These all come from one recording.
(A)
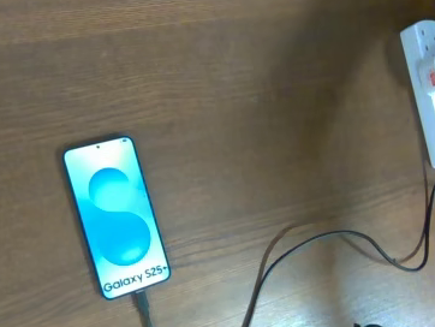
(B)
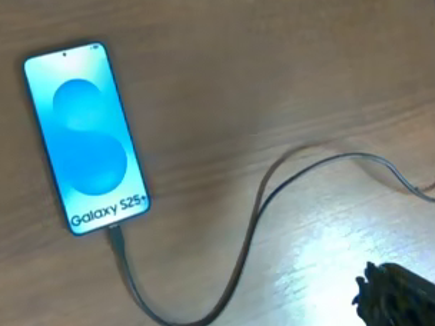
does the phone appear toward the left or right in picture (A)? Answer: Left.
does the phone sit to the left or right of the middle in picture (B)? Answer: Left.
